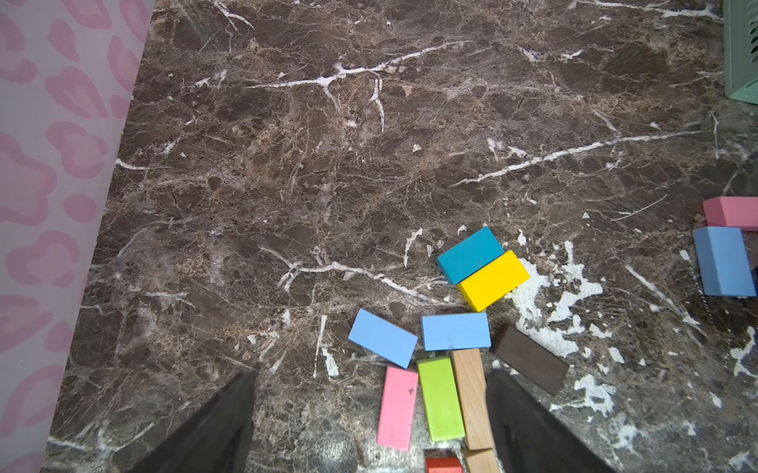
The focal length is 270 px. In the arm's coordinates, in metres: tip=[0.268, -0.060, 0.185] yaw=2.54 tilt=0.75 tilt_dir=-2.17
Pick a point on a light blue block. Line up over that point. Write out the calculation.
Light blue block: at (375, 334)
Spot straight below the gripper: (372, 343)
Offset right in the picture ≈ 0.002 m
Offset up in the picture ≈ 0.008 m
Picture right, in the arm's axes = (cos(yaw), sin(yaw)) = (cos(2.54), sin(2.54)) = (-0.824, 0.566)
Picture up, in the arm's axes = (-sin(yaw), cos(yaw)) = (-0.566, -0.824)
Move = offset right · picture right + offset up · picture up = 0.002 · (-0.824, 0.566) + 0.008 · (-0.566, -0.824) = (-0.006, -0.005) m
New position = tip + move = (0.268, -0.060) + (-0.006, -0.005) = (0.262, -0.065) m
Length of the move = √((-0.006)² + (-0.005)²) = 0.008 m
Lined up before the move (within 0.02 m)? 0.008 < 0.02, so yes
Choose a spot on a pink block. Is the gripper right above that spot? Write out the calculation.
Pink block: at (401, 381)
Spot straight below the gripper: (372, 343)
Offset right in the picture ≈ 0.025 m
Offset up in the picture ≈ -0.030 m
Picture right, in the arm's axes = (cos(yaw), sin(yaw)) = (cos(2.54), sin(2.54)) = (-0.824, 0.566)
Picture up, in the arm's axes = (-sin(yaw), cos(yaw)) = (-0.566, -0.824)
Move = offset right · picture right + offset up · picture up = 0.025 · (-0.824, 0.566) + (-0.030) · (-0.566, -0.824) = (-0.004, 0.039) m
New position = tip + move = (0.268, -0.060) + (-0.004, 0.039) = (0.264, -0.021) m
Length of the move = √((-0.004)² + 0.039²) = 0.039 m
Lined up (within 0.02 m)? 0.039 ≥ 0.02, so no
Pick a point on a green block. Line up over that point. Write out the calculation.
Green block: at (435, 368)
Spot straight below the gripper: (372, 343)
Offset right in the picture ≈ 0.057 m
Offset up in the picture ≈ -0.021 m
Picture right, in the arm's axes = (cos(yaw), sin(yaw)) = (cos(2.54), sin(2.54)) = (-0.824, 0.566)
Picture up, in the arm's axes = (-sin(yaw), cos(yaw)) = (-0.566, -0.824)
Move = offset right · picture right + offset up · picture up = 0.057 · (-0.824, 0.566) + (-0.021) · (-0.566, -0.824) = (-0.035, 0.050) m
New position = tip + move = (0.268, -0.060) + (-0.035, 0.050) = (0.233, -0.010) m
Length of the move = √((-0.035)² + 0.050²) = 0.061 m
Lined up before the move (within 0.02 m)? 0.061 ≥ 0.02, so no
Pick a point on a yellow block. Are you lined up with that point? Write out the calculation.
Yellow block: at (498, 278)
Spot straight below the gripper: (372, 343)
Offset right in the picture ≈ 0.121 m
Offset up in the picture ≈ 0.055 m
Picture right, in the arm's axes = (cos(yaw), sin(yaw)) = (cos(2.54), sin(2.54)) = (-0.824, 0.566)
Picture up, in the arm's axes = (-sin(yaw), cos(yaw)) = (-0.566, -0.824)
Move = offset right · picture right + offset up · picture up = 0.121 · (-0.824, 0.566) + 0.055 · (-0.566, -0.824) = (-0.131, 0.023) m
New position = tip + move = (0.268, -0.060) + (-0.131, 0.023) = (0.137, -0.037) m
Length of the move = √((-0.131)² + 0.023²) = 0.133 m
Lined up (within 0.02 m)? 0.133 ≥ 0.02, so no
